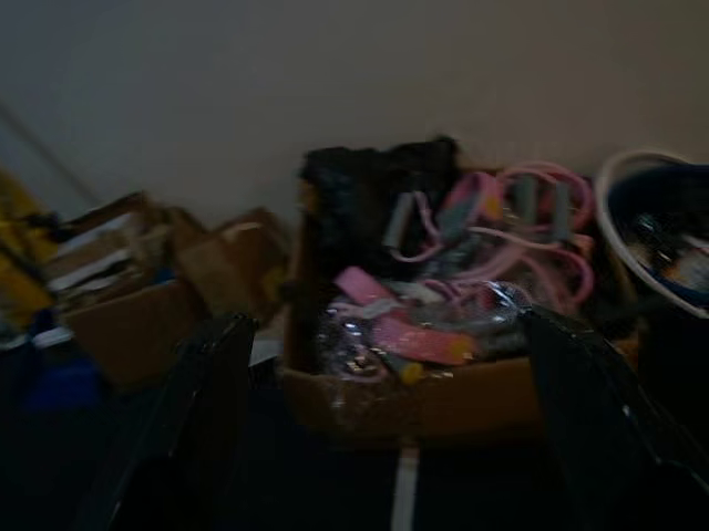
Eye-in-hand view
farther object (the spot at pixel (x=146, y=231) | the spot at pixel (x=519, y=283))	the spot at pixel (x=146, y=231)
closer to viewer the spot at pixel (x=195, y=299) vs the spot at pixel (x=350, y=325)	the spot at pixel (x=350, y=325)
the spot at pixel (x=404, y=206) / the spot at pixel (x=503, y=20) distance	30.4cm
line length the spot at pixel (x=519, y=283) to the spot at pixel (x=349, y=220)	28.3cm
the spot at pixel (x=404, y=206) camera distance	73.0cm
